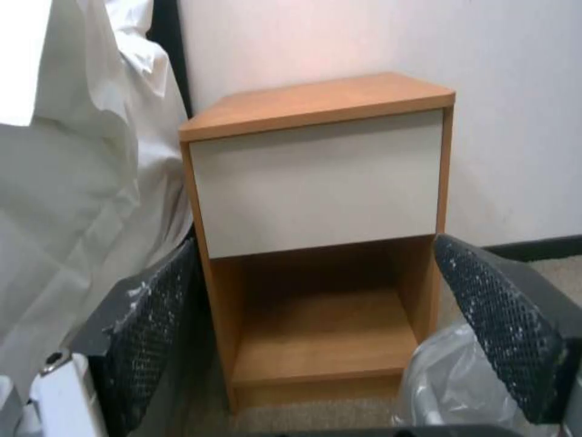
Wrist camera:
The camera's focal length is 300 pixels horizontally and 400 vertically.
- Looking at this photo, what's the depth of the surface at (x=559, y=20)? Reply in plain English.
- Around 668 mm.
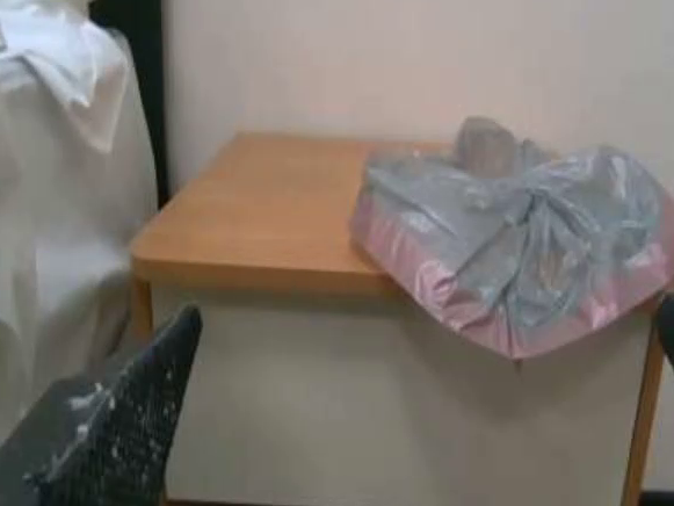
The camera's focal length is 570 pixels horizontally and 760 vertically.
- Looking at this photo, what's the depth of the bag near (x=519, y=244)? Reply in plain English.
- Around 378 mm.
